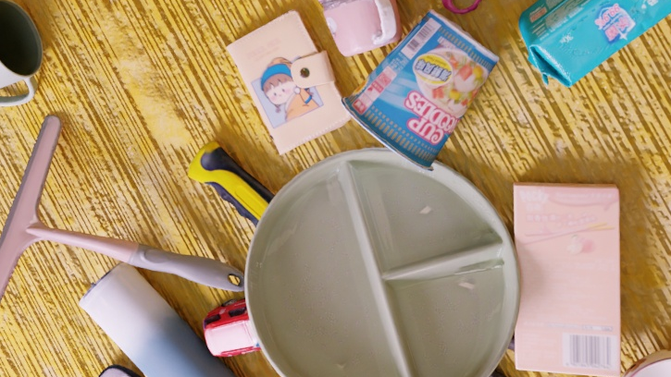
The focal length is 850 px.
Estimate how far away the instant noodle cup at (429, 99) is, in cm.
70.9
